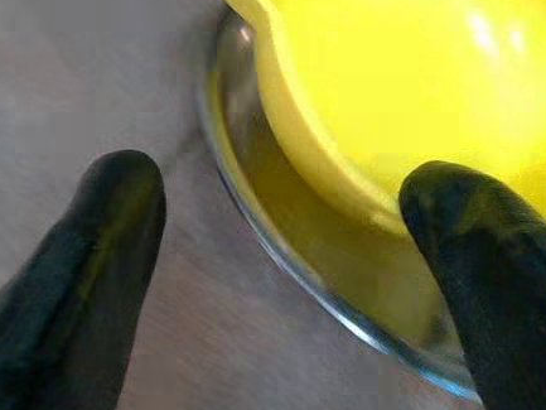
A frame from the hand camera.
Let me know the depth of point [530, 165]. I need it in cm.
Close to 17.5 centimeters.
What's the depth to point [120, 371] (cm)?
Maybe 7.7 centimeters.
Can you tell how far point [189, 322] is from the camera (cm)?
I'd say 13.1 centimeters.
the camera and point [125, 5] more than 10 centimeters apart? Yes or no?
yes
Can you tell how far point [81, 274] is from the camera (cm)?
It's about 6.4 centimeters away.
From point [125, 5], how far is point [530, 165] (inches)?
They're about 6.2 inches apart.
